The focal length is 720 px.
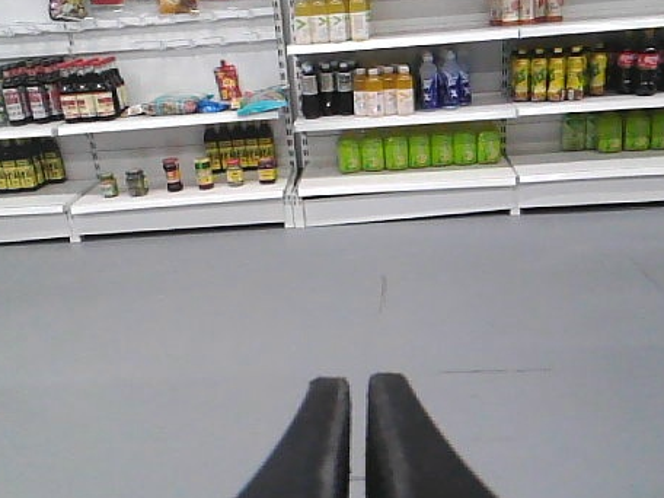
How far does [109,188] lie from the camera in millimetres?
3063

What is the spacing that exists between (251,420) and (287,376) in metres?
0.200

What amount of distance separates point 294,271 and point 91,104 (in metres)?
1.131

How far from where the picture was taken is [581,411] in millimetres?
1675

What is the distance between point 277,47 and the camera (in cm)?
309.2

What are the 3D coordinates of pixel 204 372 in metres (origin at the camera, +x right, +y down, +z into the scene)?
(-0.350, 0.339, 1.994)

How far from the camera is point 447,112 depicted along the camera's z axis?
2840 mm

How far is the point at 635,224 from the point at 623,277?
49.1cm

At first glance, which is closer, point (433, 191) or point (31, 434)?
point (31, 434)

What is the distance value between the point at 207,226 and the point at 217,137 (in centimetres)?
40.0

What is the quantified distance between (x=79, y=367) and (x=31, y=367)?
5.73 inches

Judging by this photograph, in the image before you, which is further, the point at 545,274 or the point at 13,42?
the point at 13,42

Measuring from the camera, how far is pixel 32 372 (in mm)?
2080

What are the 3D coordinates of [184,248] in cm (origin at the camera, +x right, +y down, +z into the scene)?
(-59.3, -0.2, 290.9)

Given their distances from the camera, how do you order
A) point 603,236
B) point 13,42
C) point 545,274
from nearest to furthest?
1. point 545,274
2. point 603,236
3. point 13,42

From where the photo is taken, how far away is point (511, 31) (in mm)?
2714

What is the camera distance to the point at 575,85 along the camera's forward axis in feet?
9.245

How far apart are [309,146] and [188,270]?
0.837 meters

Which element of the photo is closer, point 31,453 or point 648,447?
point 648,447

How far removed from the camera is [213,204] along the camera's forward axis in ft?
9.698

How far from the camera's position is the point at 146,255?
2.859 metres

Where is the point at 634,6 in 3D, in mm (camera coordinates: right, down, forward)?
(1235, -993, 2938)

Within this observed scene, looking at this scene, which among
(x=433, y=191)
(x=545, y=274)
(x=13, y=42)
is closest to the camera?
(x=545, y=274)
